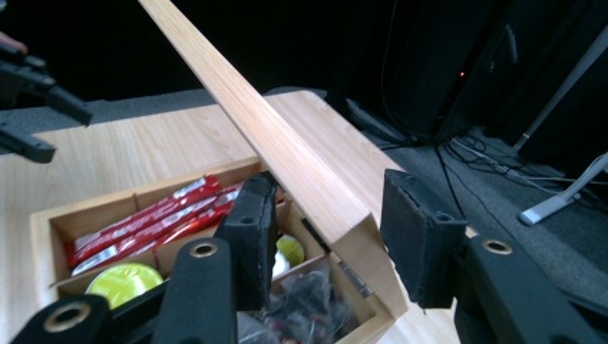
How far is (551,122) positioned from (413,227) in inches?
85.59

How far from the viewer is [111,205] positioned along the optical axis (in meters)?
0.291

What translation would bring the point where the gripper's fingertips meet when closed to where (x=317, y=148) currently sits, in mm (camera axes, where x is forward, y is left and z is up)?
(417, -15, 46)

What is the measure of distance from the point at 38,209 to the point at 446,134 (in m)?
1.799

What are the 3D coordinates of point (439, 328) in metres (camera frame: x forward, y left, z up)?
(0.332, -0.146, -0.169)

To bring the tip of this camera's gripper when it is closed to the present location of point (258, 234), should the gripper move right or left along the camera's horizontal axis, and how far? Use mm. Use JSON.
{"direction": "left", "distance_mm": 19}

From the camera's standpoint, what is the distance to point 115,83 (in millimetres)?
1452

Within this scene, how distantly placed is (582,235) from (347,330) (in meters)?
1.788

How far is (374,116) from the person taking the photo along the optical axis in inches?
69.68

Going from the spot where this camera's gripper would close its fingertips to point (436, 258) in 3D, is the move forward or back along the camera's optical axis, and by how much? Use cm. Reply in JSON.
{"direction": "back", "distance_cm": 4.0}

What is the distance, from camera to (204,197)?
1.034 ft

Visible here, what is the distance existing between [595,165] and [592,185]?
12.87 inches

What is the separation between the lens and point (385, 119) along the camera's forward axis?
1.756m

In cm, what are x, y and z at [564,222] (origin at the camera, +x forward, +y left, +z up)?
(152.9, -129.0, -25.3)

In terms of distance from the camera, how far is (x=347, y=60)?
60.85 inches

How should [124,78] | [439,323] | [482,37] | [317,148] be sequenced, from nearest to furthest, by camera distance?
1. [439,323]
2. [317,148]
3. [482,37]
4. [124,78]

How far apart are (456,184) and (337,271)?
153.5 cm

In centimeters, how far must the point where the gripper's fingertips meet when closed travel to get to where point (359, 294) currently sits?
18.8

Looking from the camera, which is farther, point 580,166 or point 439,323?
point 580,166

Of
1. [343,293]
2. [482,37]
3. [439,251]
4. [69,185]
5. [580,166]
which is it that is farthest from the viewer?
[580,166]

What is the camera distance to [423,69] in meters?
1.483

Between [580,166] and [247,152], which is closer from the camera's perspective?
[247,152]

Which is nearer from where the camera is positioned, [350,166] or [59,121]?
[350,166]

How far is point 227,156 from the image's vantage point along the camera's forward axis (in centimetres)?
47.2

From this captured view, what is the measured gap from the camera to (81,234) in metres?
0.292

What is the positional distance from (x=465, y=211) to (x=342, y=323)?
1.410 metres

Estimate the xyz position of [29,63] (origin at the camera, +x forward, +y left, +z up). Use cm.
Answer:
(29.3, 25.9, 10.2)
